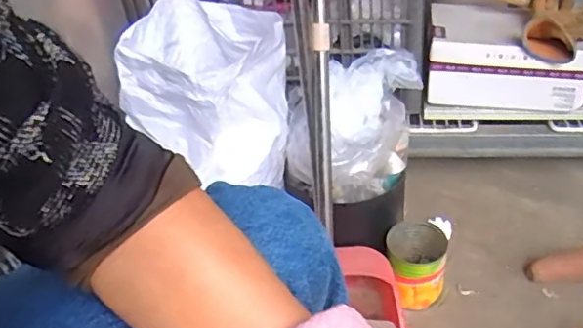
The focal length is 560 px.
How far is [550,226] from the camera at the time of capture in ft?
3.467

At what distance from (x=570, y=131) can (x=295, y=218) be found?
0.822 metres

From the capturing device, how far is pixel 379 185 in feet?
3.072

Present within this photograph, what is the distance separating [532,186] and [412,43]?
0.419 metres

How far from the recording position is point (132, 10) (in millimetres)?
1106

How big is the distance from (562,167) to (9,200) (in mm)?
1151

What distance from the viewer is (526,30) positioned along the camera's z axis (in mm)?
958

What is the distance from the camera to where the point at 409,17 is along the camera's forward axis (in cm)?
99.0

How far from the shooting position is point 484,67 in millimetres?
1000

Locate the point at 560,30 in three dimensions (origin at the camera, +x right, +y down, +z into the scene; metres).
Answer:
(0.463, -0.232, 0.915)

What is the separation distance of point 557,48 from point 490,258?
39.8 cm

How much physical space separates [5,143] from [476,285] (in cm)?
84.3

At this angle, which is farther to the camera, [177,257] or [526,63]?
[526,63]

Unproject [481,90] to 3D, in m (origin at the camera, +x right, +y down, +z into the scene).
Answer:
(0.360, -0.140, 1.022)

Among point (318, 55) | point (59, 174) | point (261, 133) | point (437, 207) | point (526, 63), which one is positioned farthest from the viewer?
point (437, 207)

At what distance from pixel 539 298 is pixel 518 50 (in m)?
0.442

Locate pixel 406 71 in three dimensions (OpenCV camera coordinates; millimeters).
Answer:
(189, -151, 904)

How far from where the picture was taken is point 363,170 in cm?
83.9

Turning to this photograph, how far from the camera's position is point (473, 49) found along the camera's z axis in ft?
3.237

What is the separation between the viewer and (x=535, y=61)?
965 millimetres

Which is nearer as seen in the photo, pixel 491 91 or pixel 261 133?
pixel 261 133

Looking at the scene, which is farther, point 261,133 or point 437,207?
point 437,207

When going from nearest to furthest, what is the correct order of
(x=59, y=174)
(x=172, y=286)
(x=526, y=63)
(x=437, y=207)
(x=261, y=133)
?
1. (x=59, y=174)
2. (x=172, y=286)
3. (x=261, y=133)
4. (x=526, y=63)
5. (x=437, y=207)
